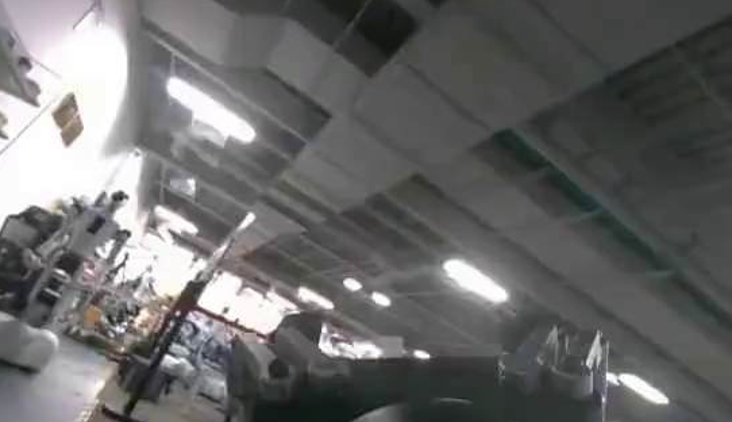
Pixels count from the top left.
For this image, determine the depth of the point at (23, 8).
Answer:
about 3255 mm
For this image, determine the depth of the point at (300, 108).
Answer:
about 5784 mm
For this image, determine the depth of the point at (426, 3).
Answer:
about 3594 mm
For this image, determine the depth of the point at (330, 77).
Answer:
about 4856 mm
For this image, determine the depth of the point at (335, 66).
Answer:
about 4650 mm
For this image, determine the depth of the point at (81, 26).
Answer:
about 4070 mm
